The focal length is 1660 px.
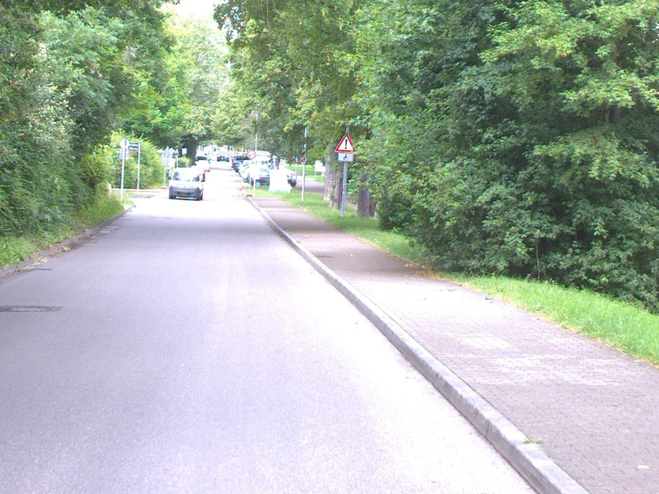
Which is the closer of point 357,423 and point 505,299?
point 357,423

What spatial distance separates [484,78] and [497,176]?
1.81 meters

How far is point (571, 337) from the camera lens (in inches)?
683

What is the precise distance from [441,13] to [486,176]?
3.08m

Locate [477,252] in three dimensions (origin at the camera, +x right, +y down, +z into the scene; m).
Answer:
(2.55, 0.09, 28.69)

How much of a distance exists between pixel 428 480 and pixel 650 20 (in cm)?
1696

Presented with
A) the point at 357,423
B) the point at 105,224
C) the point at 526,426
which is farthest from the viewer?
the point at 105,224

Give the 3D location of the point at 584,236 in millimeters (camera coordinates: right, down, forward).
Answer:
(4393, -186, 28715)

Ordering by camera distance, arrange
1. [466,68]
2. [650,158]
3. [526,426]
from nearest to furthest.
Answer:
[526,426] → [650,158] → [466,68]

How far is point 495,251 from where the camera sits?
28.8m

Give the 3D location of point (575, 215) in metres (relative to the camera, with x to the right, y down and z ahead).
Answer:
(4.21, -0.54, 28.51)

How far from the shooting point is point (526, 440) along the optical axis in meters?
9.95

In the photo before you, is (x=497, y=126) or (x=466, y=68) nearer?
(x=497, y=126)

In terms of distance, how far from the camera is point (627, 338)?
54.2 feet

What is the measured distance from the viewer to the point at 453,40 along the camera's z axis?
28.0m

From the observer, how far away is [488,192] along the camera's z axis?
28.3m

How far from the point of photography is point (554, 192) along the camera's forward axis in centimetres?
2797

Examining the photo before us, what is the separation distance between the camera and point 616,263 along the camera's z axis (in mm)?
27124

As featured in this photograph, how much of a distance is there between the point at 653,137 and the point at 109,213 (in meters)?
27.1

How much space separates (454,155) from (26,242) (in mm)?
8362

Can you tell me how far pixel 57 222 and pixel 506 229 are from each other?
14.8 metres

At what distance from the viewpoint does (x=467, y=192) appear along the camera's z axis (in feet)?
92.0

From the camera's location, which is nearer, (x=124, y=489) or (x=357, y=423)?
(x=124, y=489)
